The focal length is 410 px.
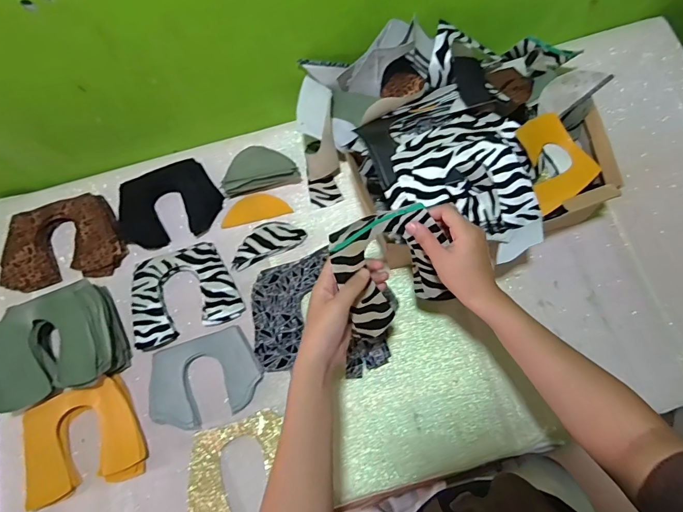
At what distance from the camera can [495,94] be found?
0.51 metres

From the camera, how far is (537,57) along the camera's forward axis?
0.58m

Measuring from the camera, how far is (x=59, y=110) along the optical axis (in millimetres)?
612

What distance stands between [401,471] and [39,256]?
63.0 cm

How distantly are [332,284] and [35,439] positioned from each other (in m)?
0.49

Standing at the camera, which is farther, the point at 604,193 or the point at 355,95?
the point at 355,95

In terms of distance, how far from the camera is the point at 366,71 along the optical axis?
1.925 feet

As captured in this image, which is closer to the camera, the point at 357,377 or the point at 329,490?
the point at 329,490

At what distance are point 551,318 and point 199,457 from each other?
1.729 ft

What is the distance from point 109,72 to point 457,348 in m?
0.60

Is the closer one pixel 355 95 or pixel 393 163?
pixel 393 163

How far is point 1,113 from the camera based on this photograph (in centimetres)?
60.2

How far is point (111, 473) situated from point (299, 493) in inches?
13.63

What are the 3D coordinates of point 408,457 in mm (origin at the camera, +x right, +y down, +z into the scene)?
(91, 269, 547)

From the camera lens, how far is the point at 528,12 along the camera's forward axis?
60.2cm

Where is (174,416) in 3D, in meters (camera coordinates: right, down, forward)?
(-0.229, 0.223, 0.600)

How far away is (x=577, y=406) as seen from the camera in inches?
14.87

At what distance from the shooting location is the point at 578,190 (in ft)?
1.69

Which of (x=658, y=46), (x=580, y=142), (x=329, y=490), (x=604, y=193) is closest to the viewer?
(x=329, y=490)

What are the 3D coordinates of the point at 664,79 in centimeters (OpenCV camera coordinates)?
(53.6, -29.3, 63.4)

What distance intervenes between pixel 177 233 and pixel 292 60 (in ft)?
1.06

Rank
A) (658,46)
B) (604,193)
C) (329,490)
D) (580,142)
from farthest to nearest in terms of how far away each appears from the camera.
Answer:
(658,46), (580,142), (604,193), (329,490)

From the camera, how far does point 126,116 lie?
0.65 meters
